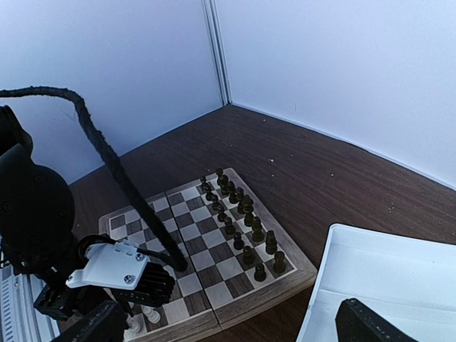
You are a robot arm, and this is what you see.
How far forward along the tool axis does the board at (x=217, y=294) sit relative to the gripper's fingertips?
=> about 16.3 cm
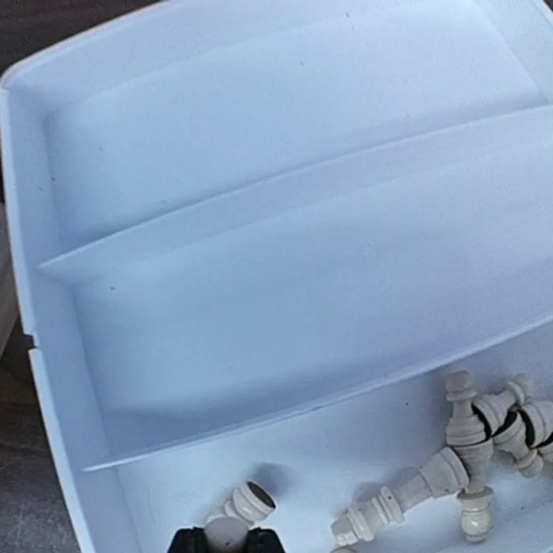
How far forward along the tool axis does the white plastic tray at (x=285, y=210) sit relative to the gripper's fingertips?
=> about 12.2 cm
